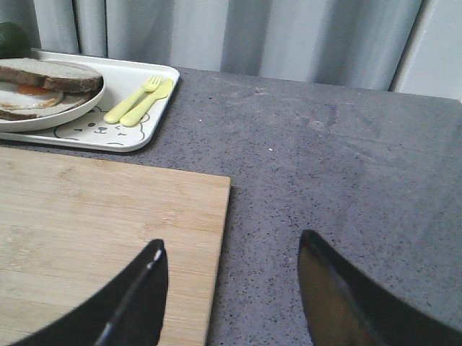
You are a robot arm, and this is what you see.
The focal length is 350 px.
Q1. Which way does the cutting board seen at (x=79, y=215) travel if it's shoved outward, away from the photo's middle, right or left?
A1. left

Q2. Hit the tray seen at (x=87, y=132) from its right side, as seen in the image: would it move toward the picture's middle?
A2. no

